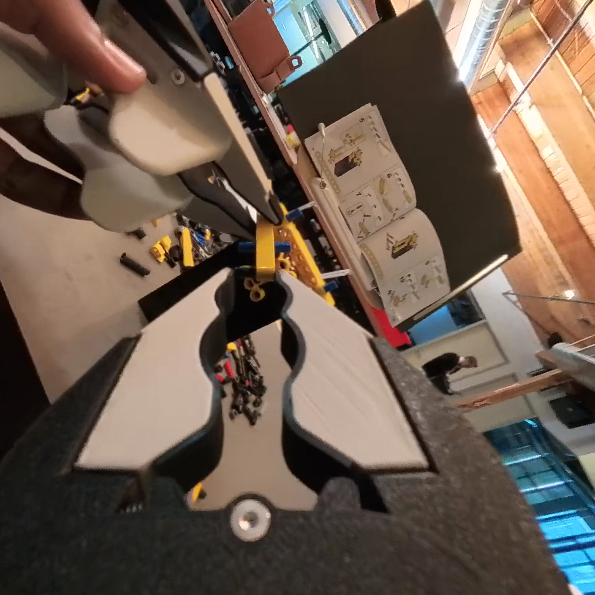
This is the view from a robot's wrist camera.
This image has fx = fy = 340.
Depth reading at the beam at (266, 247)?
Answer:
Approximately 15.7 centimetres.
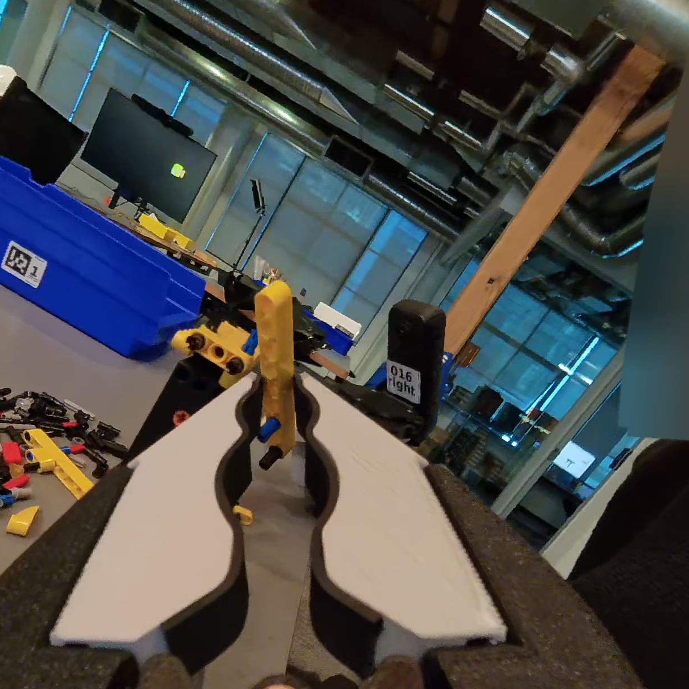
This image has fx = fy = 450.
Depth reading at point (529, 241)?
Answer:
Approximately 288.8 centimetres.
